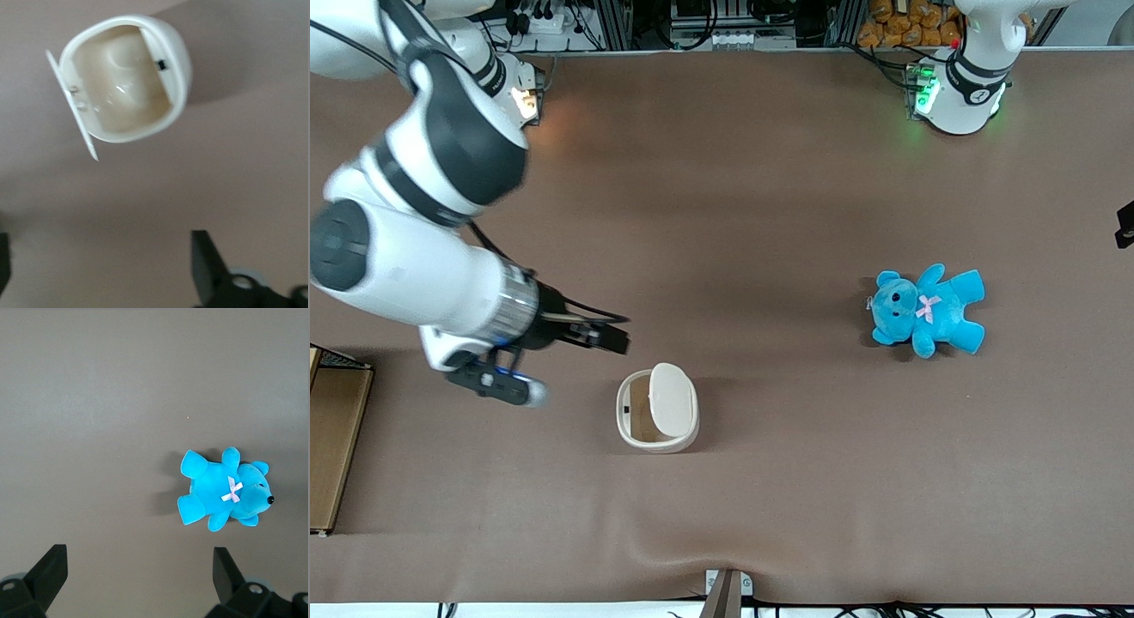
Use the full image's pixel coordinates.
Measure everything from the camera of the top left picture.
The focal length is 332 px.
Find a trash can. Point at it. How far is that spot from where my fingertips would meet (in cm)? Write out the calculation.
Where the fingertips would meet: pixel (104, 230), depth ~ 15.5 cm
Trash can: pixel (124, 79), depth ~ 47.5 cm
Ahead = object depth - fingertip depth = 47.5 - 15.5 = 32.0 cm
Right of the fingertips ~ 1.0 cm
Down from the fingertips ~ -10.7 cm
Total distance = sqrt(ahead**2 + right**2 + down**2) = sqrt(32.0**2 + 1.0**2 + (-10.7)**2) = 33.8 cm
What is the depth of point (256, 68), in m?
0.44
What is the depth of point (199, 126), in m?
0.48
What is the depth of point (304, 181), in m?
0.46
